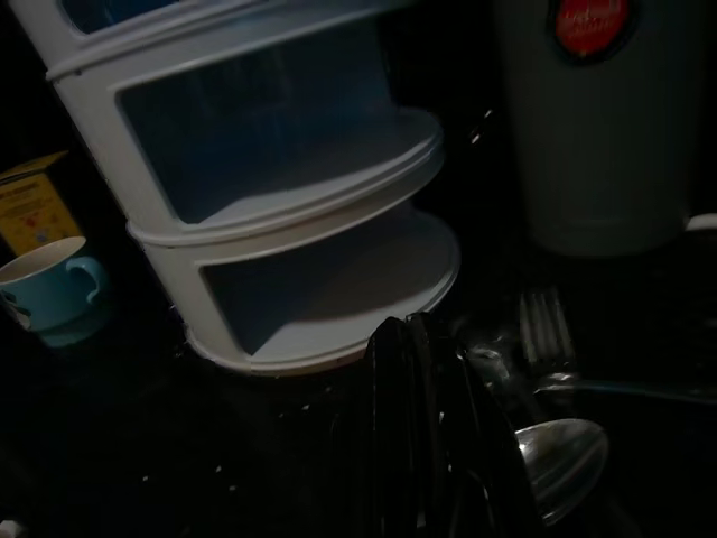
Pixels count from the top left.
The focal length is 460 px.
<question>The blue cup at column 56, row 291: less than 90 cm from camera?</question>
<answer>yes</answer>
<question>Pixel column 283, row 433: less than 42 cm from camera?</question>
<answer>yes</answer>
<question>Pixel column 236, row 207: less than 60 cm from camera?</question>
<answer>yes</answer>
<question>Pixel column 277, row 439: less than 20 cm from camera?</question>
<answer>no</answer>
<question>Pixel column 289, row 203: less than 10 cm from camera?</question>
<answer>no</answer>
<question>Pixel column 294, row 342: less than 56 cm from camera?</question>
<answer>yes</answer>
